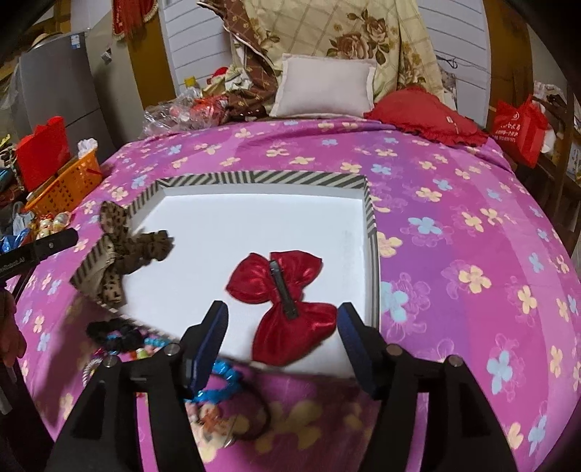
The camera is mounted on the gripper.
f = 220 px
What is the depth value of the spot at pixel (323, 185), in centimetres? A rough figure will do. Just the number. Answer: 27
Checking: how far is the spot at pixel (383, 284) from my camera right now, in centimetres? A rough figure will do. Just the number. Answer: 18
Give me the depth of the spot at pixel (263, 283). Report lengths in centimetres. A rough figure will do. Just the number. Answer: 18
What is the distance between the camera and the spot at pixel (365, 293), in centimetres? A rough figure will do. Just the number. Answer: 18
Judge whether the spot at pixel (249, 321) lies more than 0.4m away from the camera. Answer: No.
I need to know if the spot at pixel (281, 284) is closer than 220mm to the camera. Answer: Yes.
